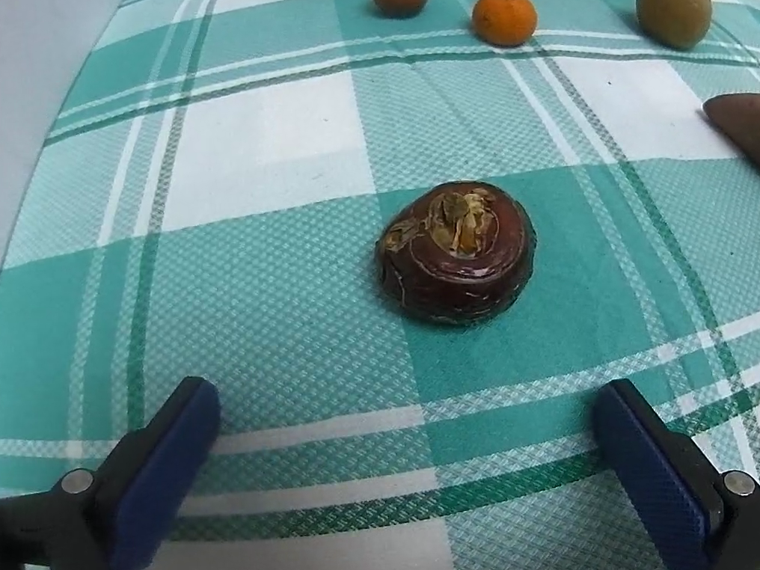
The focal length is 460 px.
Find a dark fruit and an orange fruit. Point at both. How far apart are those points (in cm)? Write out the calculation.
Dark fruit: at (455, 256), depth ≈ 11.3 cm
Orange fruit: at (505, 17), depth ≈ 19.6 cm
Gap in the image plane ≈ 11.9 cm
Depth gap = 19.6 − 11.3 = 8.3 cm
Total distance = √(gap in the image plane² + depth gap²) = √(11.9² + 8.3²) = 14.5 cm
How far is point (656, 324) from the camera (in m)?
0.122
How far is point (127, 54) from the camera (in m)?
0.225
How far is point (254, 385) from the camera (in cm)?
11.5
